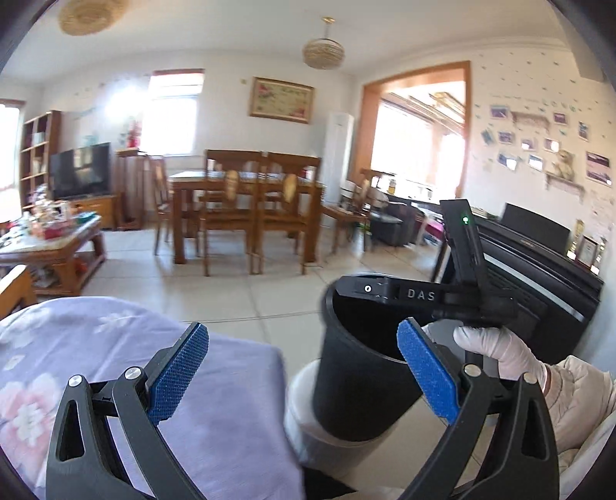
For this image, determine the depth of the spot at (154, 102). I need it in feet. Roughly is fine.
Approx. 8 feet.
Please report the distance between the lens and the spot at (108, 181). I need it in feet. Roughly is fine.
Approx. 8 feet.
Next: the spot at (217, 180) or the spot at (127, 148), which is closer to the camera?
The spot at (217, 180).
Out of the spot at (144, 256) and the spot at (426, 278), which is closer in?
The spot at (144, 256).
